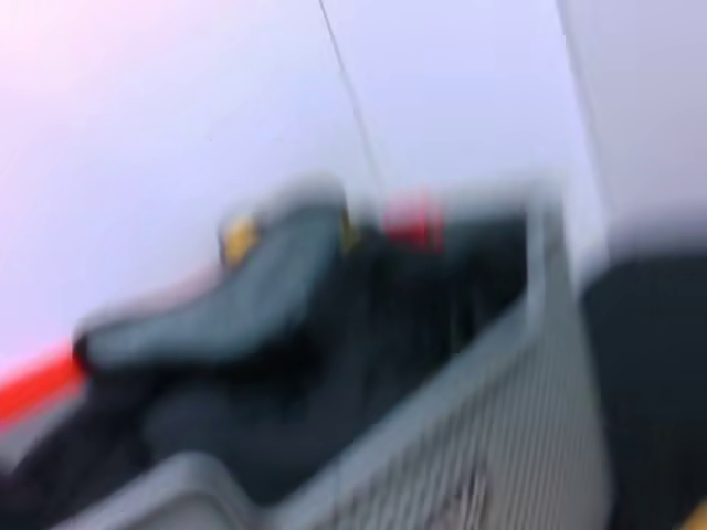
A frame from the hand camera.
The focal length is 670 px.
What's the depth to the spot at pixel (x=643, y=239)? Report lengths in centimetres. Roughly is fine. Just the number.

77

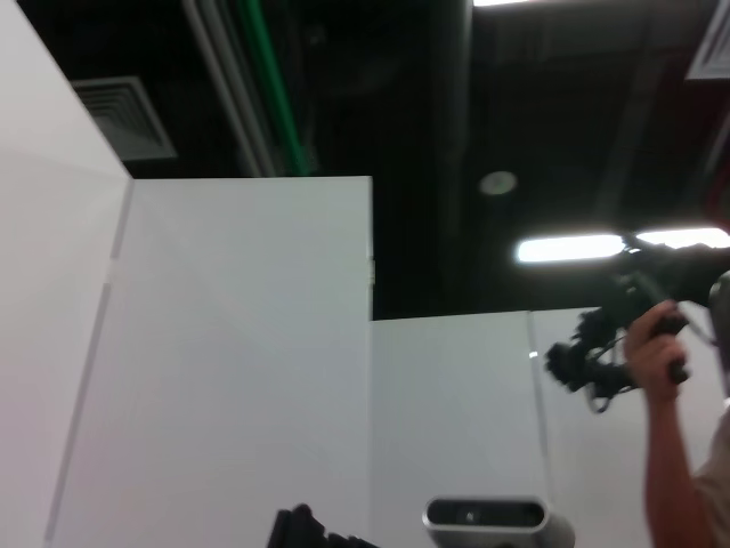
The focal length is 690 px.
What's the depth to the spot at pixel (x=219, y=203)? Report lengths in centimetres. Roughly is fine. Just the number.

117

